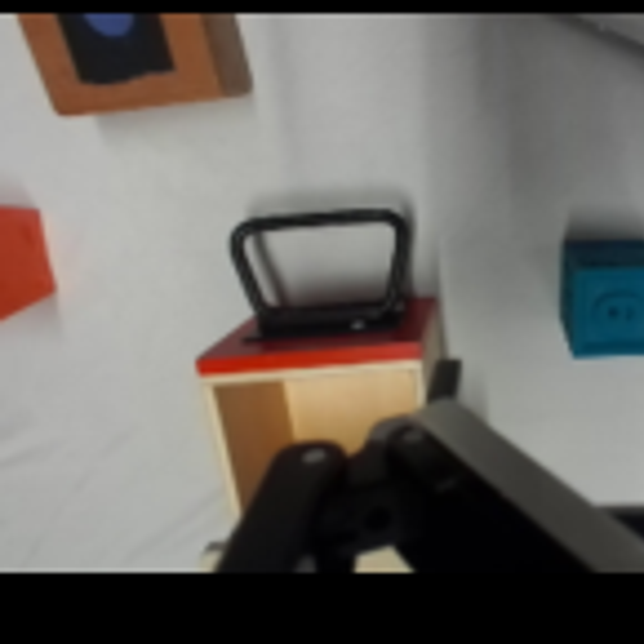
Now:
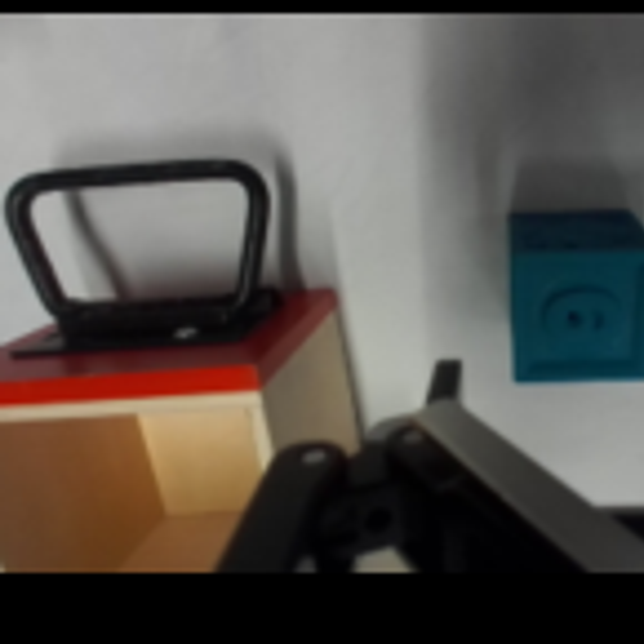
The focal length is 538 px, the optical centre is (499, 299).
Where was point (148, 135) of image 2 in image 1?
[316, 191]
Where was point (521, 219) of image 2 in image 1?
[572, 246]
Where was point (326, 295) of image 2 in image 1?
[432, 302]
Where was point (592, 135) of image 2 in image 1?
[621, 189]
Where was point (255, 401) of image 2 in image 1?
[415, 366]
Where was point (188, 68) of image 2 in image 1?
[349, 147]
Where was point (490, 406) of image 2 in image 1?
[545, 382]
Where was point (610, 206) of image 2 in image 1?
[633, 236]
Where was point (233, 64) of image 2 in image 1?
[379, 144]
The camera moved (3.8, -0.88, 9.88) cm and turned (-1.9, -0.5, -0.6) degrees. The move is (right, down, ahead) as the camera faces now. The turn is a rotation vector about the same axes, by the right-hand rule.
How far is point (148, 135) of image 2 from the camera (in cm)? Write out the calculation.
Same point in image 1: (316, 191)
Lens distortion: small
Corrected for the turn = (316, 191) rotated by (1.9, 0.5, 0.6) degrees = (321, 171)
Shift in x = 321 - 148 = 173 px
Pixels from centre = 321 - 499 = -178 px
Depth = (focal length · move right - pixels from centre · move ahead) / shift = (538 · 3.8 - (-178) · 9.88) / 173 = (2044.4 - (-1758.64)) / 173 = 3803.04 / 173 = 22.0 cm
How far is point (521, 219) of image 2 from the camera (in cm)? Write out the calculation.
Same point in image 1: (572, 246)
Lens distortion: small
Corrected for the turn = (572, 246) rotated by (1.9, 0.5, 0.6) degrees = (578, 229)
Shift in x = 578 - 521 = 57 px
Pixels from centre = 578 - 499 = 79 px
Depth = (focal length · move right - pixels from centre · move ahead) / shift = (538 · 3.8 - 79 · 9.88) / 57 = (2044.4 - 780.52) / 57 = 1263.88 / 57 = 22.2 cm
